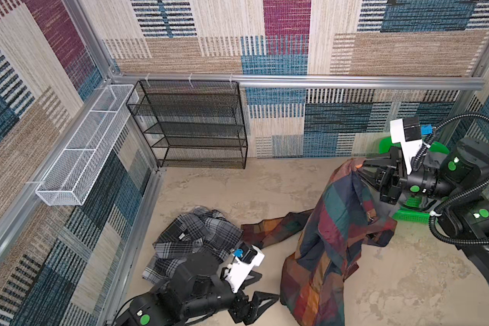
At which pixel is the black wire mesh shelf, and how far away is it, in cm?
(184, 124), 113.1 cm
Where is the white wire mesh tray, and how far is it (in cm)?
(71, 179), 71.7 cm
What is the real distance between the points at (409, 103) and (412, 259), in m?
0.56
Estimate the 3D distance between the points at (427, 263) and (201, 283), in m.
0.76
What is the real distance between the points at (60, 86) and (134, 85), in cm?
20.0
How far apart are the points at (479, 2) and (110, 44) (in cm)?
108.0
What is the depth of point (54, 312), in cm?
72.1
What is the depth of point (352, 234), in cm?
70.9
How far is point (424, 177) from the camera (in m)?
0.51
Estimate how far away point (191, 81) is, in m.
0.93
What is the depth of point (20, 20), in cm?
63.5
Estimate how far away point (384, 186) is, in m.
0.54
